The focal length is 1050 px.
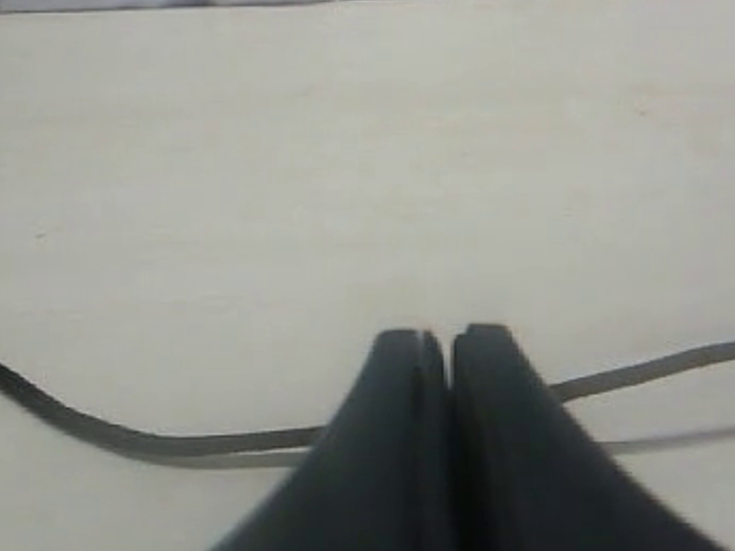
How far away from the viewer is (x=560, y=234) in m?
0.455

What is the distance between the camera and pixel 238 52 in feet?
1.976

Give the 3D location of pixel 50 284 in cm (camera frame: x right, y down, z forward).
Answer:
(-12.6, 0.3, 43.4)

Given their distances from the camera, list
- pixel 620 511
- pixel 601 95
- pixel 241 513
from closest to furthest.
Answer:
pixel 620 511 → pixel 241 513 → pixel 601 95

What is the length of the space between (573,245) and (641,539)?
380 millimetres

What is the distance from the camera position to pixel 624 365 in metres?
0.390

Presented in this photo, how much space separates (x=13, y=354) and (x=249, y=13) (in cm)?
31.3

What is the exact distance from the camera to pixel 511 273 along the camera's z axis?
434mm

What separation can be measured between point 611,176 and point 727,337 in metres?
0.118

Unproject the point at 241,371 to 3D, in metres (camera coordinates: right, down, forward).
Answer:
(-0.045, 0.034, 0.391)

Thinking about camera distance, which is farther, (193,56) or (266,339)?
(193,56)

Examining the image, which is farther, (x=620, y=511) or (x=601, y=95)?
(x=601, y=95)

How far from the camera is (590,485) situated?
0.086m

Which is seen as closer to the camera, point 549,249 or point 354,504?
point 354,504

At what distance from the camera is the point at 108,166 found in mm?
507

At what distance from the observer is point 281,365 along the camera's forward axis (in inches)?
15.50

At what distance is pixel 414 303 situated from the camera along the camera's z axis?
1.378 feet

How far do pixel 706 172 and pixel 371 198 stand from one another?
6.36 inches

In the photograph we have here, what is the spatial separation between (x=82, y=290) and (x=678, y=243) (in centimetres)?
24.8

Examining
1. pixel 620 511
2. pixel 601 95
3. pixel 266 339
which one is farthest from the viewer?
pixel 601 95

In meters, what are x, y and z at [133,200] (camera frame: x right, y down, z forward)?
(-0.105, -0.034, 0.483)

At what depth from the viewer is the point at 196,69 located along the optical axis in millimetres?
586
